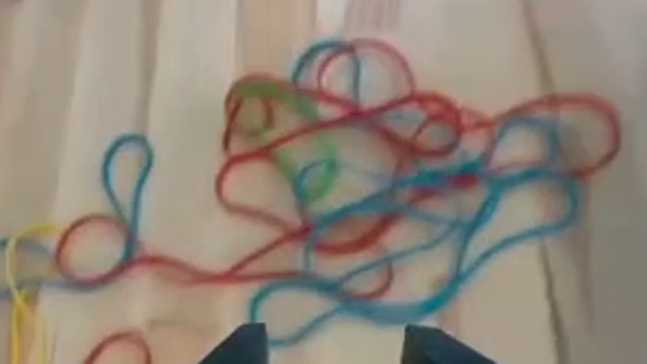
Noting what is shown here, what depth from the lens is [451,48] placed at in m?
0.34

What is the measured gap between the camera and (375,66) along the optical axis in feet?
1.12

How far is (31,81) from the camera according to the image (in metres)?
0.38

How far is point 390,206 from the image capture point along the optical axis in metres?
0.30

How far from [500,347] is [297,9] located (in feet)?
0.65

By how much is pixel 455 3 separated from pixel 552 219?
12.2 cm

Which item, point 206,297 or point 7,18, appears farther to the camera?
point 7,18

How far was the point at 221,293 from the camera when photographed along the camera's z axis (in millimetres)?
298

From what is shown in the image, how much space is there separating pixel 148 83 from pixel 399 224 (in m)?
0.15

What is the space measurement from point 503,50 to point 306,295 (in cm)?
14.4

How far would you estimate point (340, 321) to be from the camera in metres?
0.28

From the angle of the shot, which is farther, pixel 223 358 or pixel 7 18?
pixel 7 18

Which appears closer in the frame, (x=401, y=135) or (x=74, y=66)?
(x=401, y=135)

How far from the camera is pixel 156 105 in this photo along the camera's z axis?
0.36 metres

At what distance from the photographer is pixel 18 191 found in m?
0.35

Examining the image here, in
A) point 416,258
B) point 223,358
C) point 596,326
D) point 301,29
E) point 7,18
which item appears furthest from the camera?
point 7,18

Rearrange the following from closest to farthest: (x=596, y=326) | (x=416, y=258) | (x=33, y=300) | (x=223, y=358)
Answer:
(x=223, y=358) < (x=596, y=326) < (x=416, y=258) < (x=33, y=300)

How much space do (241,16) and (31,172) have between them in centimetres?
13.4

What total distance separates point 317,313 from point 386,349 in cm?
3.2

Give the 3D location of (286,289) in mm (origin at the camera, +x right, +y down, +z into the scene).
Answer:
(-16, 45, 293)

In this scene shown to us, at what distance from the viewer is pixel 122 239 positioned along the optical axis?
32.0cm

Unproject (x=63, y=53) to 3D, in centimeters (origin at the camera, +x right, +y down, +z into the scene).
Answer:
(-14.4, -7.1, 38.8)

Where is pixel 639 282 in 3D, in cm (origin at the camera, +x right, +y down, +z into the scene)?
(11.8, 3.8, 26.8)
